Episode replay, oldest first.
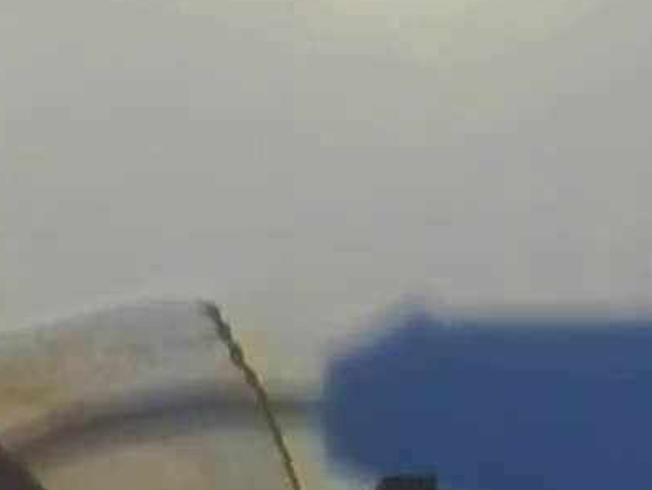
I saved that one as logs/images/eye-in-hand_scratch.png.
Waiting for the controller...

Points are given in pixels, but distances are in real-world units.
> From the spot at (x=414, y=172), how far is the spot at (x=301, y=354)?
5.3 cm
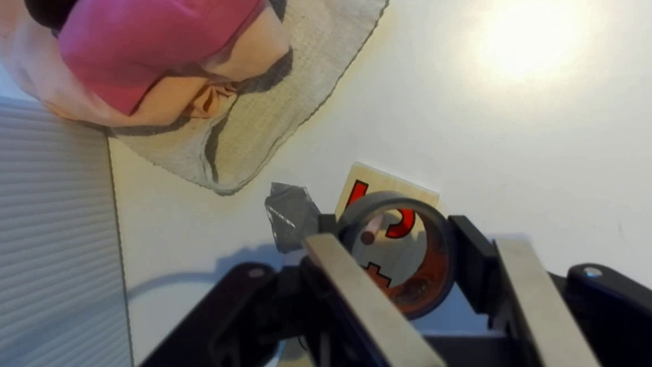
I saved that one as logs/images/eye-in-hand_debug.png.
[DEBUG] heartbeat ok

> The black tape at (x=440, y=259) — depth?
16.7 cm
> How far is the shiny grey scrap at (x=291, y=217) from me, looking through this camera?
26.9 cm
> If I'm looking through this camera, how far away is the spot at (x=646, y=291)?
11.4 cm
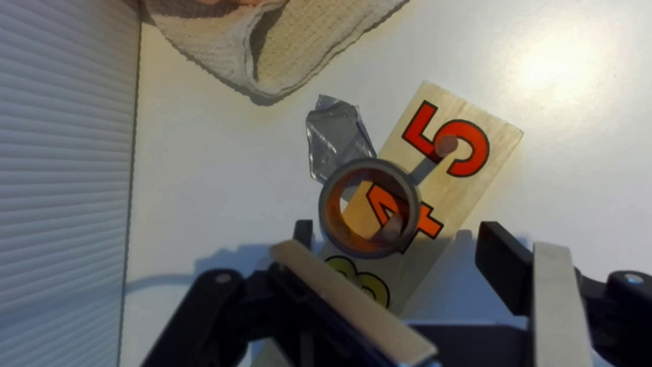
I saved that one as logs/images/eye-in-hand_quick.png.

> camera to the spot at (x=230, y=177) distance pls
22.9 cm
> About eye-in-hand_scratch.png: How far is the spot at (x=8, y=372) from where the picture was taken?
30.1 cm
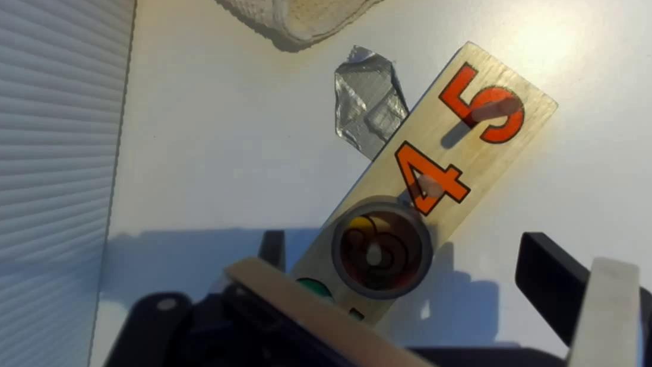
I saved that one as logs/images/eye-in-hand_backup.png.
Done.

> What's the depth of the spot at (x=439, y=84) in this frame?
22.0 cm
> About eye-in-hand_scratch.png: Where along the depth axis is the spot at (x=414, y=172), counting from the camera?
28.6 cm
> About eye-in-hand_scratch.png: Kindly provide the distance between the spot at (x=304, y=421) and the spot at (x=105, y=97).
8.9 cm
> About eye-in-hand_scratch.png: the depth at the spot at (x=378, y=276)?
29.2 cm
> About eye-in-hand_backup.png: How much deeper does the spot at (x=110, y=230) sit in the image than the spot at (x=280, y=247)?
11.6 cm
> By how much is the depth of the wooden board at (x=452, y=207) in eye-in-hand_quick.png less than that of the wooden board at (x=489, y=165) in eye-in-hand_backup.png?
3.1 cm
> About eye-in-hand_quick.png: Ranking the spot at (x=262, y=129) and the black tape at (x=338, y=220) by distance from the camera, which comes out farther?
the spot at (x=262, y=129)
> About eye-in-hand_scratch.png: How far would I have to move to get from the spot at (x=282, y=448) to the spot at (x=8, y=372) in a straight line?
6.6 cm
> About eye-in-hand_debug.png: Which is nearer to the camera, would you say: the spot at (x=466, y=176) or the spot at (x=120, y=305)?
the spot at (x=466, y=176)
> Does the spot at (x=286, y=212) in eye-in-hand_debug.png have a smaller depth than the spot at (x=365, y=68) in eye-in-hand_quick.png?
no
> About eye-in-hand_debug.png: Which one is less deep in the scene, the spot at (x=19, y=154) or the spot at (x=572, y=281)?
the spot at (x=572, y=281)
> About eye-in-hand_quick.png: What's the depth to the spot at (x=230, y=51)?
20.4 cm
